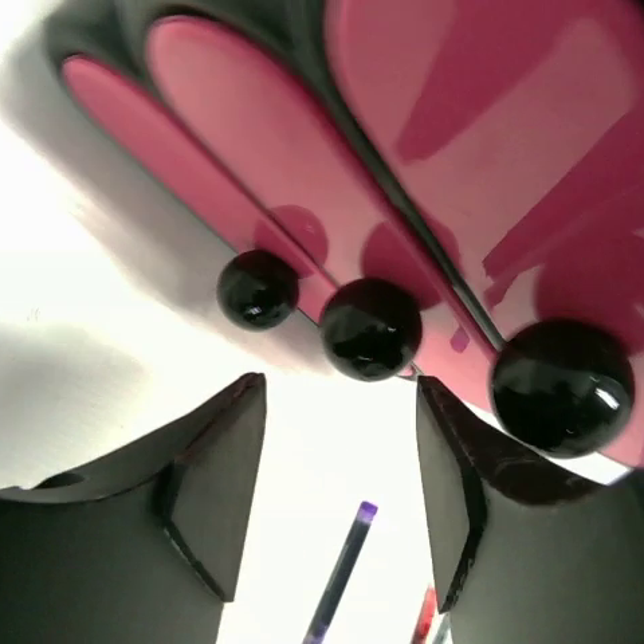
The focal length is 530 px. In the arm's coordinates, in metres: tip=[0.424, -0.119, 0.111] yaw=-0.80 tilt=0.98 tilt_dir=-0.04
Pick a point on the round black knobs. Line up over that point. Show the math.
Round black knobs: pixel (370, 326)
Going straight down, the gripper lands at: (172, 324)
Error right in the picture ≈ 0.005 m
Error up in the picture ≈ 0.018 m
Picture right, in the arm's axes = (cos(yaw), sin(yaw)) = (cos(-0.80), sin(-0.80)) = (0.697, -0.717)
Picture up, in the arm's axes = (-sin(yaw), cos(yaw)) = (0.717, 0.697)
Move = error right * picture right + error up * picture up = 0.005 * (0.697, -0.717) + 0.018 * (0.717, 0.697) = (0.016, 0.009) m
Target = tip + move = (0.424, -0.119) + (0.016, 0.009) = (0.440, -0.110) m
Length of the move = sqrt(0.016^2 + 0.009^2) = 0.018 m
Lined up to begin with (within 0.02 m)? 0.018 < 0.02, so yes
